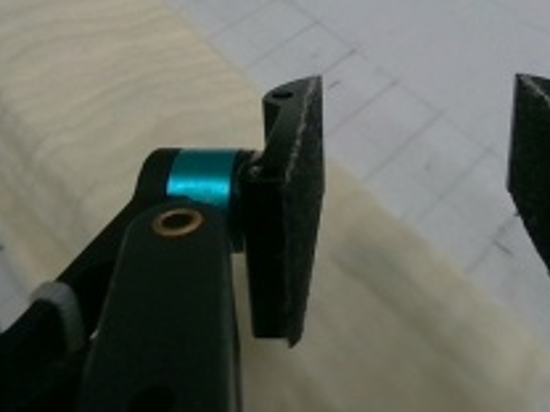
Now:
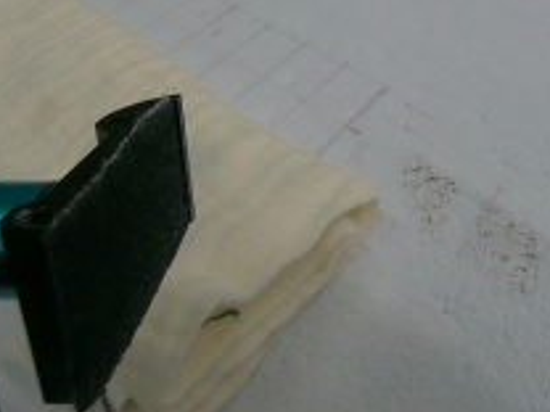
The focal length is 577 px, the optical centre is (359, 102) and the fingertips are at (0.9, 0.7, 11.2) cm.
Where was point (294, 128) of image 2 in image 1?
[435, 232]
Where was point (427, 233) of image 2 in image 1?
out of view
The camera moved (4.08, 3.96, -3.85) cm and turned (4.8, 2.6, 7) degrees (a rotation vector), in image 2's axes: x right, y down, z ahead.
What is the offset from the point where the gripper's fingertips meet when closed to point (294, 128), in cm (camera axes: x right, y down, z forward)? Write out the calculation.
Match in image 1: (435, 232)
Lens distortion: small
Without the rotation = (435, 232) rotated by (-4.8, -2.6, -7) degrees = (428, 274)
Shift in y = 274 - 128 = 146 px
Pixels from centre = 274 - 102 = 172 px
Depth = (focal length * move down - pixels from centre * move ahead) / shift = (577 * 3.96 - 172 * (-3.85)) / 146 = (2284.92 - (-662.2)) / 146 = 2947.12 / 146 = 20.2 cm
Right of the camera = (x - centre x) * depth / focal length = (294 - 359) * 20.2 / 577 = -2.3 cm
Down from the camera = (y - centre y) * depth / focal length = (128 - 102) * 20.2 / 577 = 0.9 cm
Offset = (right, down, depth) - fingertips = (-2.3, 0.9, 20.2) - (0.9, 0.7, 11.2) = (-3.2, 0.2, 9.0) cm
Would the fingertips close on that exact spot? no
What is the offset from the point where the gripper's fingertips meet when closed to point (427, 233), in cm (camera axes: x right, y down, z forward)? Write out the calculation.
Match in image 1: out of view, so can't triangulate
Depth: about 17.0 cm
Right of the camera = (x - centre x) * depth / focal length = (427 - 359) * 17.0 / 577 = 2.0 cm
Down from the camera = (y - centre y) * depth / focal length = (233 - 102) * 17.0 / 577 = 3.9 cm
Offset = (right, down, depth) - fingertips = (2.0, 3.9, 17.0) - (0.9, 0.7, 11.2) = (1.1, 3.2, 5.8) cm
Would the fingertips close on that exact spot? no
